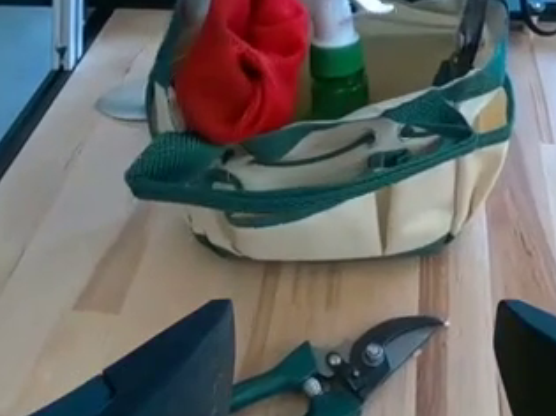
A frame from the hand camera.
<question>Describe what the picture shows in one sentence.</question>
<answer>A cream and green fabric bag holding a red item and a spray bottle with a green lower part stands on a wooden surface, with a pair of green-handled pruners in front of it and dark gripper fingers at the bottom edge.</answer>
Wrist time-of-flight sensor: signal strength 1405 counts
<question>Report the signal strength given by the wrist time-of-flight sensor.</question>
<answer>1405 counts</answer>
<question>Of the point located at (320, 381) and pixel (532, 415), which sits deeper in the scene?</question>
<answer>point located at (320, 381)</answer>
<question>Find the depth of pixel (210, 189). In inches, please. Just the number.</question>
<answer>11.2</answer>
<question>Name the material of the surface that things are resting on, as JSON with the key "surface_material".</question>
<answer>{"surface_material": "wood"}</answer>
